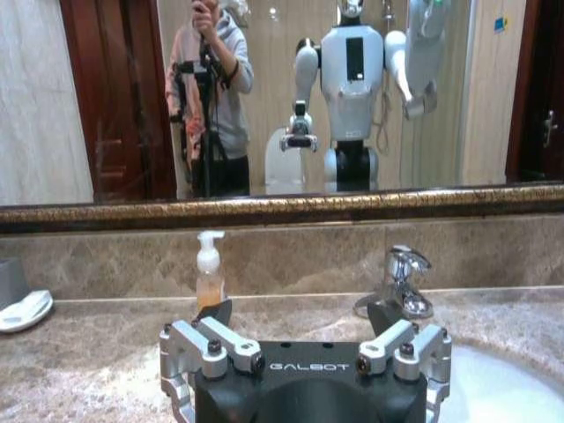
1. Could you estimate how far the surface at (35, 350) is from the camera?
A) 45 cm
B) 161 cm
C) 85 cm
A) 45 cm
2. What's the distance to the surface at (204, 105) from the camera position?
A) 561 cm
B) 130 cm
C) 63 cm
D) 271 cm
B) 130 cm
3. Depth reading at the surface at (122, 401)?
A) 13 cm
B) 21 cm
C) 36 cm
D) 59 cm
C) 36 cm
4. Pick the nearer of the surface at (548, 111) and the surface at (292, 357).
A) the surface at (292, 357)
B) the surface at (548, 111)
A) the surface at (292, 357)
5. how far the surface at (292, 357) from the surface at (350, 260)
A) 76 cm
B) 42 cm
B) 42 cm
6. Could you check if the surface at (460, 56) is closer to the camera than 410 cm?
A) No
B) Yes
B) Yes
7. What's the z-distance of the surface at (350, 260) from the camera?
A) 30 cm
B) 93 cm
C) 53 cm
C) 53 cm
